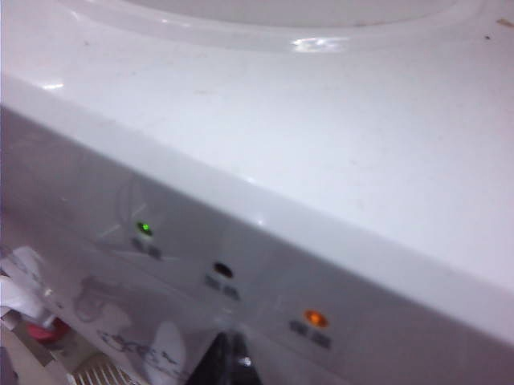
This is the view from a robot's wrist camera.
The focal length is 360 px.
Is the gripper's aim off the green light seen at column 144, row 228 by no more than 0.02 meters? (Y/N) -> N
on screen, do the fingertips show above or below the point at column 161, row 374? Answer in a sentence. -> The fingertips appear above the point at column 161, row 374 in the shot.
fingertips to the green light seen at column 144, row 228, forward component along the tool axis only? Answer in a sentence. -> It's 0.013 meters.
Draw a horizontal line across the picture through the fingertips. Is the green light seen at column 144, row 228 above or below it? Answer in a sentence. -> The green light seen at column 144, row 228 appears above the fingertips in the picture.
